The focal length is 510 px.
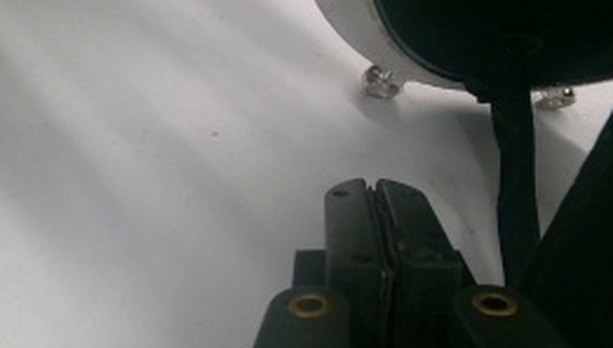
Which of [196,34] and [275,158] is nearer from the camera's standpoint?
[275,158]

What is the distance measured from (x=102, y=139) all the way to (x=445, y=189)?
9.5 centimetres

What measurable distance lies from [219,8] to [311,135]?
6.2 cm

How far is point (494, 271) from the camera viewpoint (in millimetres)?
127

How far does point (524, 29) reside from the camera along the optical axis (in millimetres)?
124

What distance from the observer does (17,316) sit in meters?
0.110

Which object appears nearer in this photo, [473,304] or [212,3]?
[473,304]

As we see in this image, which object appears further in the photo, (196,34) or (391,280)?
(196,34)

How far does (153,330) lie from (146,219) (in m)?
0.028

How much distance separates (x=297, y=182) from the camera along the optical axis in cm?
13.8

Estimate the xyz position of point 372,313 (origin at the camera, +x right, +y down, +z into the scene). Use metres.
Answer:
(0.010, 0.020, 0.073)

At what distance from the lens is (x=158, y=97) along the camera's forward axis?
0.493 ft

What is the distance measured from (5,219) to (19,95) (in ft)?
0.133

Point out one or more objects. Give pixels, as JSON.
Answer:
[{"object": "small metal feet", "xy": [376, 81]}, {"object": "dark stand strut", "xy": [517, 177]}]

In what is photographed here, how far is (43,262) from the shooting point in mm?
118

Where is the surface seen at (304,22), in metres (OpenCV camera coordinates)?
(-0.001, -0.052, 0.177)

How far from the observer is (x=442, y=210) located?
0.138 m

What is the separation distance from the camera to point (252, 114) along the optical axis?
0.150 meters
